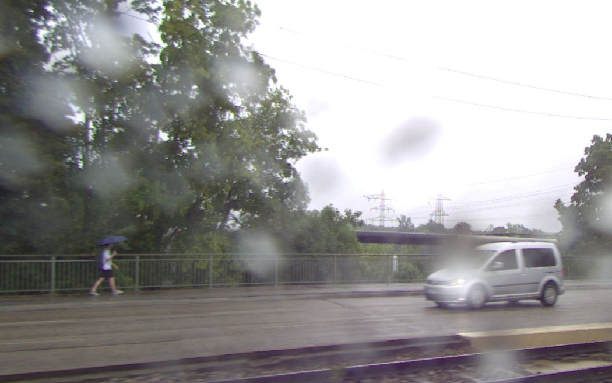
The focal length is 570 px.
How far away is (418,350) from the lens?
27.6 ft

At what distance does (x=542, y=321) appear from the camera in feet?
35.7

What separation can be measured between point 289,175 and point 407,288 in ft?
35.7

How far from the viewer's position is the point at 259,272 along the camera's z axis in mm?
26108

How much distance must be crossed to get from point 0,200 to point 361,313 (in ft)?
41.3

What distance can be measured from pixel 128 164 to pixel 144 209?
260 cm

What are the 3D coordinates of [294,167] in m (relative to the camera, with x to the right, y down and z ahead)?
(-0.52, -1.09, 29.22)

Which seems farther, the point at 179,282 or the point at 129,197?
the point at 179,282

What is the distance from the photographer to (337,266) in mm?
25450

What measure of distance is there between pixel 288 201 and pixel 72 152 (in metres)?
9.08

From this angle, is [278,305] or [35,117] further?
[35,117]

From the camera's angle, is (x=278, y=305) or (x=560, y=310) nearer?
(x=560, y=310)

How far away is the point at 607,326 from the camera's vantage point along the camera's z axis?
9.88m

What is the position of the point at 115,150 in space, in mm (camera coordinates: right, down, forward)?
(-7553, -1525, 25008)

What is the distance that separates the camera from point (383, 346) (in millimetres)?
8364

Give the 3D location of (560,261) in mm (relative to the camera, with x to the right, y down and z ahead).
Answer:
(7450, 1935, 15869)

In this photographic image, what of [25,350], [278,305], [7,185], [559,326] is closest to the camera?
[25,350]

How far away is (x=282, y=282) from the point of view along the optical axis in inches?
824

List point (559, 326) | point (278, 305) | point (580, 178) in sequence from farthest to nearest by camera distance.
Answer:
point (580, 178) > point (278, 305) > point (559, 326)

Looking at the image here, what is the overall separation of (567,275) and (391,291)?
6.04m

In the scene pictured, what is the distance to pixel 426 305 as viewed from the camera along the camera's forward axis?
14184 mm

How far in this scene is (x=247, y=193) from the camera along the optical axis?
88.4 ft

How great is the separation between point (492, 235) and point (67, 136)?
35.3 meters
